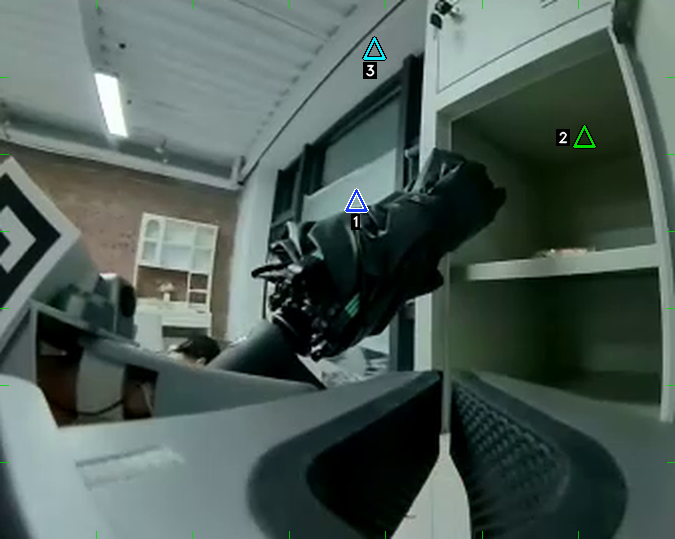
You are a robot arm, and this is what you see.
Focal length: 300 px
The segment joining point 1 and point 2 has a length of 68.0 inches.
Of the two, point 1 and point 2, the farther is point 1.
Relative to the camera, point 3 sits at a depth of 61.3 inches.
